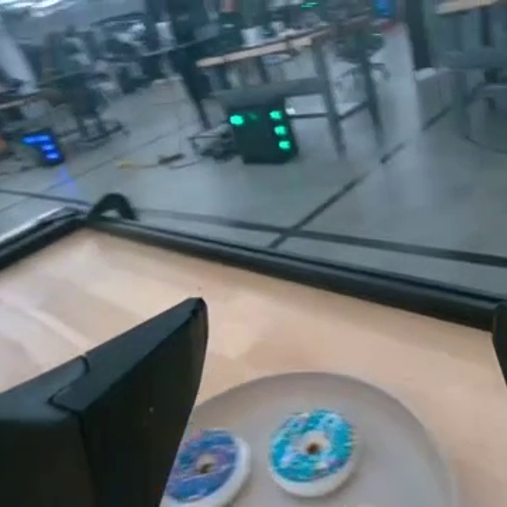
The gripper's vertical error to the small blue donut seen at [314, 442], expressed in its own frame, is 5 inches down.
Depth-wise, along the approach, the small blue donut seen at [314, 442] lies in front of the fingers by 4 inches.
